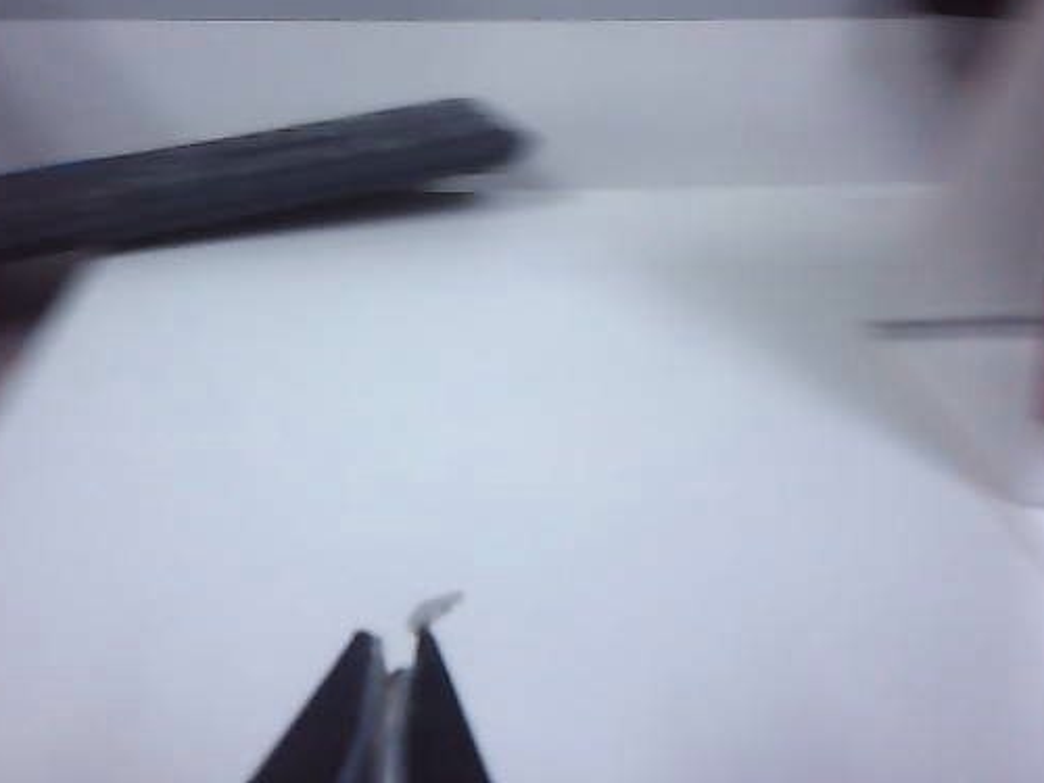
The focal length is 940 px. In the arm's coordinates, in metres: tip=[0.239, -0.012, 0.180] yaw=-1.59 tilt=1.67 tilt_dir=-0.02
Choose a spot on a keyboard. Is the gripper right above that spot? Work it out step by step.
Keyboard: pixel (163, 188)
Going straight down, the gripper lands: below the image
Error right in the image ≈ -0.148 m
Error up in the image ≈ 0.355 m
Image right, in the arm's axes = (cos(yaw), sin(yaw)) = (cos(-1.59), sin(-1.59)) = (-0.019, -1.000)
Image up, in the arm's axes = (-sin(yaw), cos(yaw)) = (1.000, -0.019)
Move = error right * image right + error up * image up = -0.148 * (-0.019, -1.000) + 0.355 * (1.000, -0.019) = (0.358, 0.141) m
Goal = tip + move = (0.239, -0.012) + (0.358, 0.141) = (0.597, 0.129) m
Length of the move = sqrt(0.358^2 + 0.141^2) = 0.385 m
Lined up (within 0.02 m)? 0.385 >= 0.02, so no
